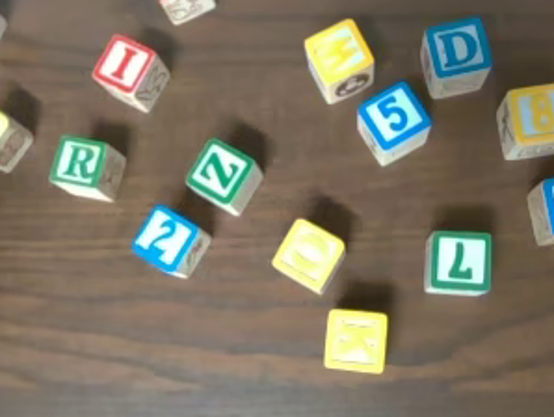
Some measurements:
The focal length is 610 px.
The real-world width of the yellow block seen at 357,330 is close to 29 mm.
The yellow block seen at 357,330 is at a depth of 311 mm.
